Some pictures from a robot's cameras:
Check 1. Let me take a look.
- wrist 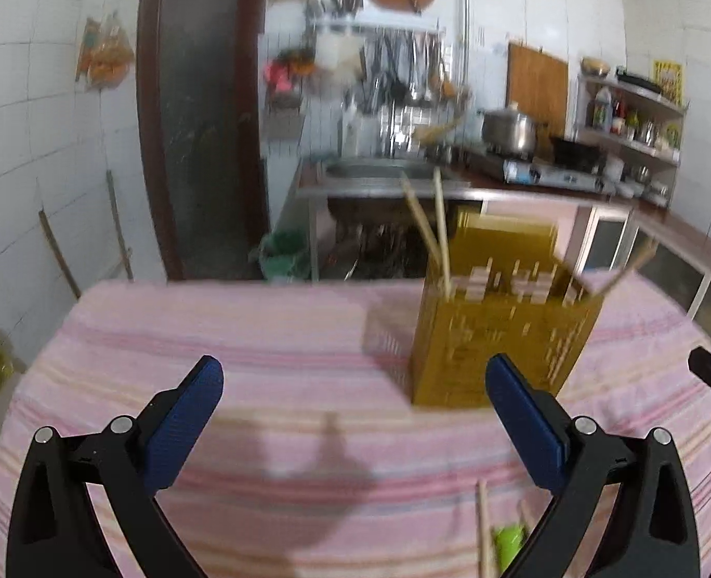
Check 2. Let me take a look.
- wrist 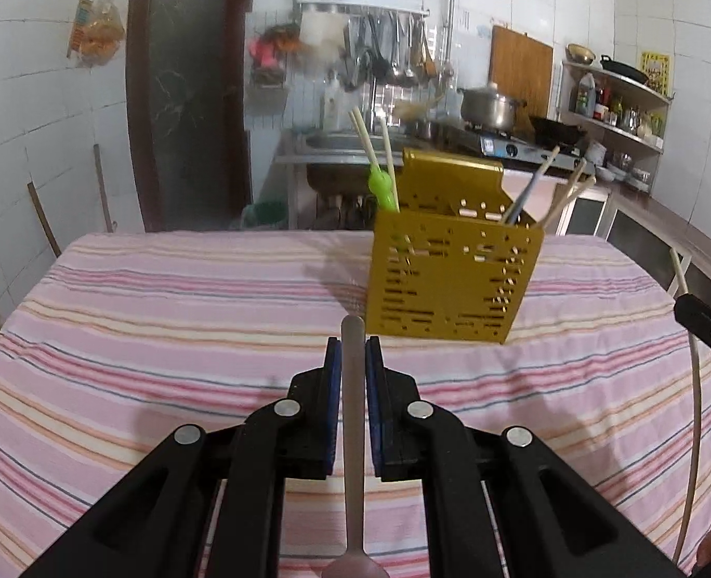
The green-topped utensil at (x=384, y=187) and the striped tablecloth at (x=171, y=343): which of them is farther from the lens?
The striped tablecloth is the more distant one.
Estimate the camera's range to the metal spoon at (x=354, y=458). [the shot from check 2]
10.4 cm, roughly.
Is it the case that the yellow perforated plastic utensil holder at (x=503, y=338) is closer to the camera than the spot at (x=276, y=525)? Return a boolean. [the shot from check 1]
false
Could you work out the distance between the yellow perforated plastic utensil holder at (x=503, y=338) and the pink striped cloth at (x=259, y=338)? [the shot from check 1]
~25.6 cm
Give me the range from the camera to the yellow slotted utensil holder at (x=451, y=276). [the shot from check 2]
That's 27.6 cm.
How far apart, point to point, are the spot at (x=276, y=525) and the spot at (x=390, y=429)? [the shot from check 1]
About 12.9 cm apart.
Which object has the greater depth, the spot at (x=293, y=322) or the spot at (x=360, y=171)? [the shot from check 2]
The spot at (x=360, y=171) is deeper.
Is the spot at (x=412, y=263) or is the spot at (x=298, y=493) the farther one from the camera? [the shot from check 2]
The spot at (x=412, y=263) sits farther back.
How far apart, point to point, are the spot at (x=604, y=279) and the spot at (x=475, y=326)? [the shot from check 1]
Around 44.6 cm.
